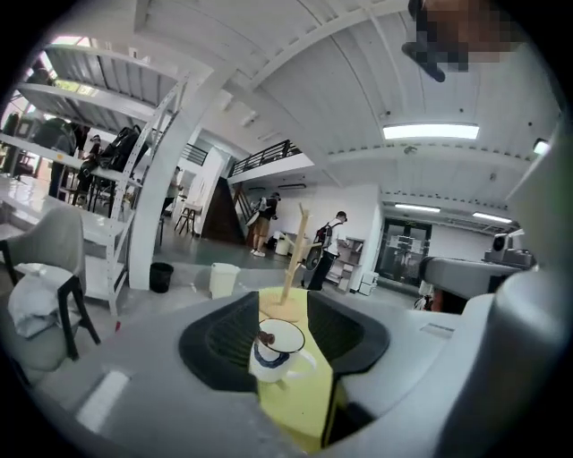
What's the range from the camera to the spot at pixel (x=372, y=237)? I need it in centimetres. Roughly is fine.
323 centimetres

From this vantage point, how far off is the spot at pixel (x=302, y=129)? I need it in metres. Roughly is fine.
2.23 metres

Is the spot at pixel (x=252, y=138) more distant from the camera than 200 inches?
yes

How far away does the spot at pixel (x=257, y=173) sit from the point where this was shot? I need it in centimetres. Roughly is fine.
476 centimetres

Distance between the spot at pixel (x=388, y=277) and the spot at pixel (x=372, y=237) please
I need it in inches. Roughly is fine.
111 inches

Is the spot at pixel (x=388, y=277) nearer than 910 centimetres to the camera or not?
yes

